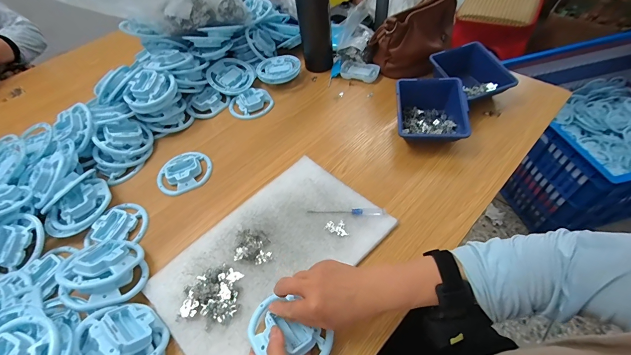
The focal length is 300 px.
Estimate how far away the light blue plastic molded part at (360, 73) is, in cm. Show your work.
Edge pixels: (340, 68), (378, 75)
Real size across the view ~ 9.4 cm
Size in pixels = sqrt((378 - 340)**2 + (75 - 68)**2) = 39 px
Depth = focal length * real size / size in pixels = 300 * 9.4 / 39 = 72.3 cm
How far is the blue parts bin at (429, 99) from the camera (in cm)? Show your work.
Edge pixels: (397, 109), (468, 109)
Real size across the view ~ 13.7 cm
Size in pixels = 468 - 397 = 71 px
Depth = focal length * real size / size in pixels = 300 * 13.7 / 71 = 57.9 cm
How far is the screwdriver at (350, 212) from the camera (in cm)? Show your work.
Edge pixels: (306, 211), (385, 212)
Real size across the view ~ 12.9 cm
Size in pixels = sqrt((385 - 306)**2 + (212 - 211)**2) = 79 px
Depth = focal length * real size / size in pixels = 300 * 12.9 / 79 = 49.0 cm
